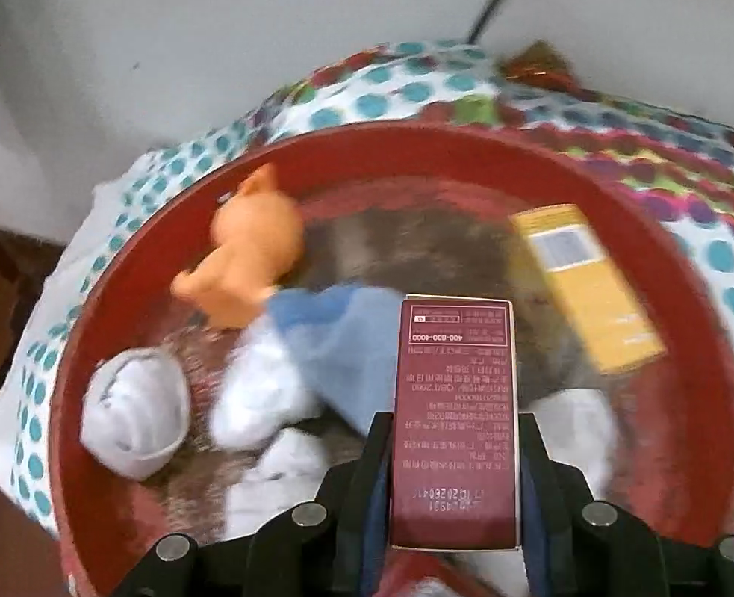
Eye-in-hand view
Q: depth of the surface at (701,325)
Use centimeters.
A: about 17.7 centimeters
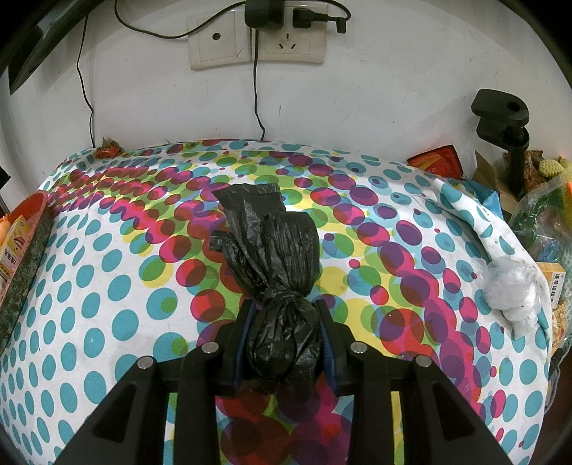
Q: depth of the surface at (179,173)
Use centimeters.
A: about 23.1 centimeters
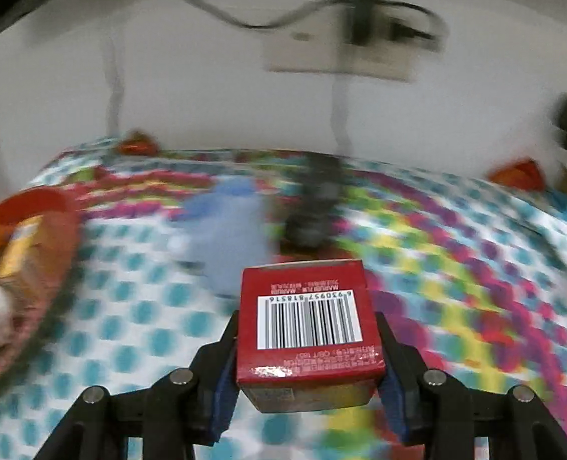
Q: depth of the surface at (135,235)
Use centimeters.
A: about 30.5 centimeters
